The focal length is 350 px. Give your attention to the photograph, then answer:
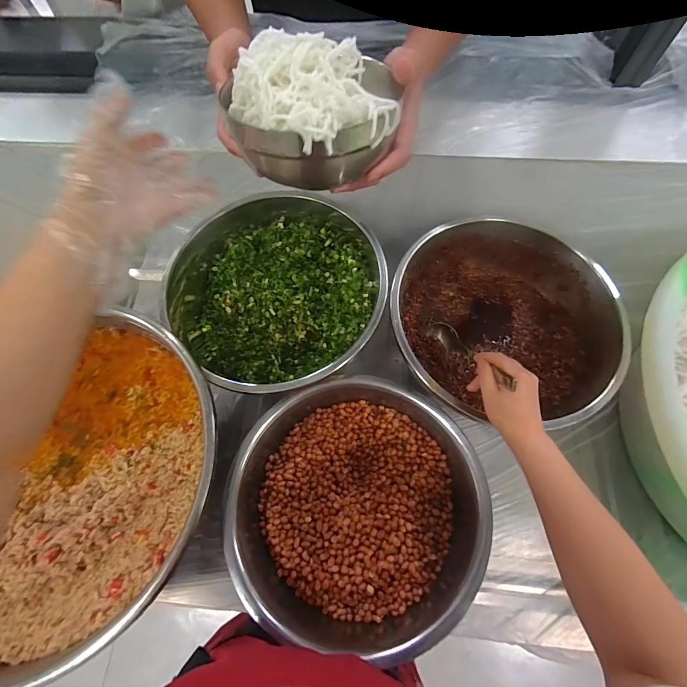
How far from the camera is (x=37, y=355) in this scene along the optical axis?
0.274 meters

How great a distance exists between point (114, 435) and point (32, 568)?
0.163 meters

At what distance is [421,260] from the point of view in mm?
595

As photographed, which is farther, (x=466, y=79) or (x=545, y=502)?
(x=466, y=79)

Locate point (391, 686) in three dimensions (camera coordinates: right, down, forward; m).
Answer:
(0.050, 0.358, 0.362)

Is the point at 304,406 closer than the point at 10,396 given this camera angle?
No

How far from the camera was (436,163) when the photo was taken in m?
0.526

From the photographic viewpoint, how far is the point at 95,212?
0.904 feet

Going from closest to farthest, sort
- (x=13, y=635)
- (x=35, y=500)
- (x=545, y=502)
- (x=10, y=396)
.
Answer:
(x=10, y=396) < (x=545, y=502) < (x=13, y=635) < (x=35, y=500)

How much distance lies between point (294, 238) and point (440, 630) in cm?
62.2

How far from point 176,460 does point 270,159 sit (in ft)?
1.298

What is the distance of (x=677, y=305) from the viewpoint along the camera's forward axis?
1.486ft

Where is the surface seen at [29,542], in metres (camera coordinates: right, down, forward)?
(-0.377, 0.238, 0.416)

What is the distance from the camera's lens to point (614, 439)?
590 millimetres

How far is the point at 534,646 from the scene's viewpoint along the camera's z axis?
490 mm

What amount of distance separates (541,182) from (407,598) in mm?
636

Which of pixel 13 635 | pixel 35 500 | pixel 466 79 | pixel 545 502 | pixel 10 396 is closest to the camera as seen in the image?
pixel 10 396

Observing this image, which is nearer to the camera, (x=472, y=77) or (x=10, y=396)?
(x=10, y=396)

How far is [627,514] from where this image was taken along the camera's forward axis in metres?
0.550

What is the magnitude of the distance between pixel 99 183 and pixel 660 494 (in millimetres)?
835

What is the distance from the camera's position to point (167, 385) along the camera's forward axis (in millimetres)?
518

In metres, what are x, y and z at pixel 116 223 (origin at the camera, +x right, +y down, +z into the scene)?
(-0.189, -0.100, 0.289)

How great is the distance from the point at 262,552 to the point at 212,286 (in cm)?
44.9
